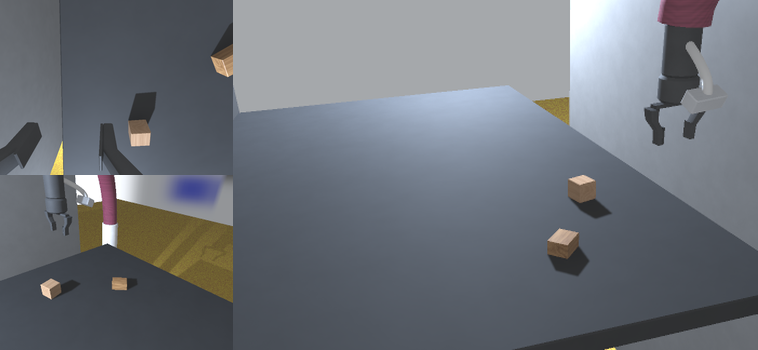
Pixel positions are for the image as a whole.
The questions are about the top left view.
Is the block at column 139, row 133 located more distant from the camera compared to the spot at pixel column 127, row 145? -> No
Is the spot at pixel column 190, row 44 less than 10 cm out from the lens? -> No
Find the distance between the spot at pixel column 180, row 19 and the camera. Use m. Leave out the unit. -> 0.188
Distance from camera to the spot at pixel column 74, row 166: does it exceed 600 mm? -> No
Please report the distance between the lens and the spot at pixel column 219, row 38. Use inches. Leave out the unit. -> 8.1
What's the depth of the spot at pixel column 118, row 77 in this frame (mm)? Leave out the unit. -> 221
